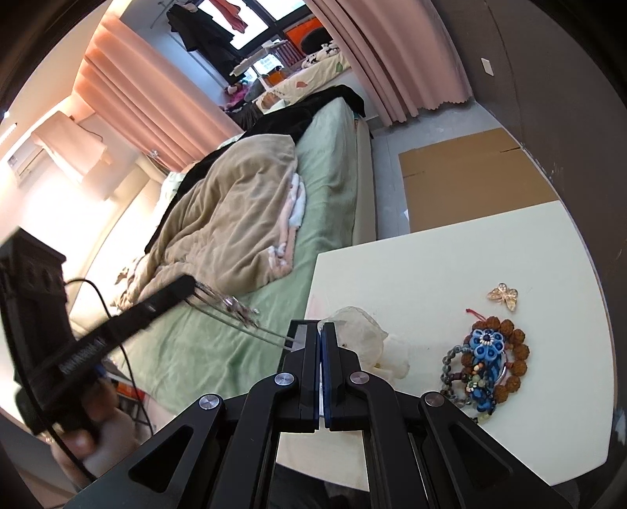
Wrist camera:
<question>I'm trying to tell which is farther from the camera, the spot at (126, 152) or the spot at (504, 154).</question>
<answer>the spot at (126, 152)</answer>
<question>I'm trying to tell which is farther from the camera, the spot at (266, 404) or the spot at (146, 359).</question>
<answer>the spot at (146, 359)</answer>
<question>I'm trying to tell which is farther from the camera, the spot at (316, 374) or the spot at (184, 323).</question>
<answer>the spot at (184, 323)</answer>
